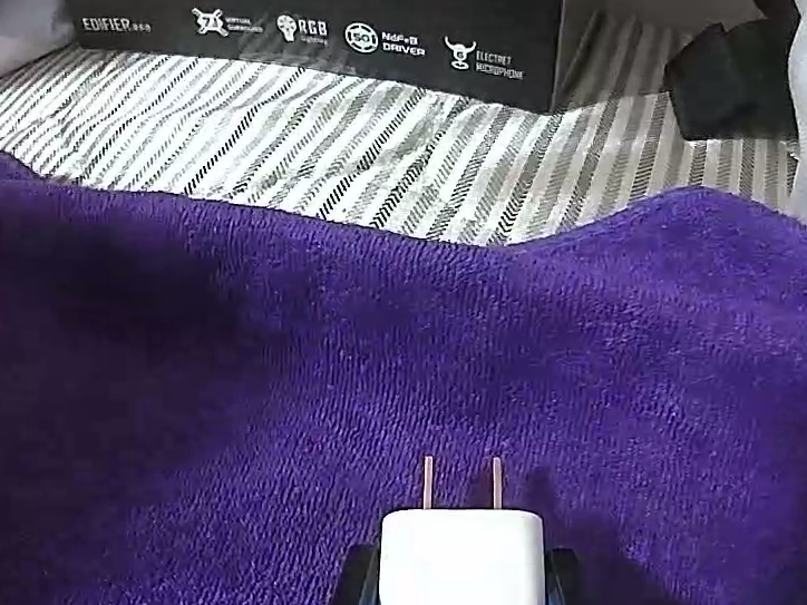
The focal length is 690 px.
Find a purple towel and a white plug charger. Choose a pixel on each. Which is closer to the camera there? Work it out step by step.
Purple towel: at (159, 407), depth ~ 14.6 cm
White plug charger: at (463, 578), depth ~ 10.2 cm
Depths: 10.2 < 14.6
Answer: white plug charger
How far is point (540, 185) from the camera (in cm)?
19.2
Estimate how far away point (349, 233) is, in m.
0.13
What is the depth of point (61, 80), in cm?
23.2
